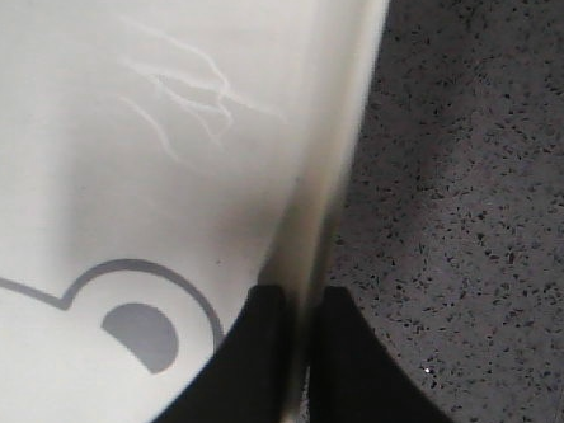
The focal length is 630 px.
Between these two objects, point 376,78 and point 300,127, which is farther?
point 376,78

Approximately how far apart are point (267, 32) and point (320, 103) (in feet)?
0.06

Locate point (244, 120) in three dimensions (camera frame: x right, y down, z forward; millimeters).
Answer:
(-8, -19, 128)

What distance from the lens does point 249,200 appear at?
0.432ft

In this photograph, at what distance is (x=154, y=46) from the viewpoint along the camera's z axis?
126 mm

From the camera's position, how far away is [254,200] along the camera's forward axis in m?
0.13

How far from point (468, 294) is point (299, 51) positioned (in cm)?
17.9

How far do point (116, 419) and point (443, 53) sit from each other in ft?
0.64

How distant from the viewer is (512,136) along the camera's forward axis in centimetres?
26.8

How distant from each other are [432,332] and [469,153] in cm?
7.8

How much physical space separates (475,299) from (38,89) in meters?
0.20

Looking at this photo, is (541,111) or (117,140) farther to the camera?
(541,111)

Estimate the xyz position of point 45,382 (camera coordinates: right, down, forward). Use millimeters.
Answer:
(-52, 38, 144)

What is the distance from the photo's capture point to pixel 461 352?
0.27 meters

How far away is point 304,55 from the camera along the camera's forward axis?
0.401 feet

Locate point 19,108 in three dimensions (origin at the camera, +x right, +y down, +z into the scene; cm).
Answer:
(-5.5, -2.2, 13.2)

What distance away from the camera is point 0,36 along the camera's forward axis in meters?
0.13

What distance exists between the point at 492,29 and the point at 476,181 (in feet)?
0.21

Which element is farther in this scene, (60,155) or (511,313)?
(511,313)

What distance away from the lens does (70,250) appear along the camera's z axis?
0.14 metres

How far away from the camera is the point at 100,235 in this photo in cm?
13.8
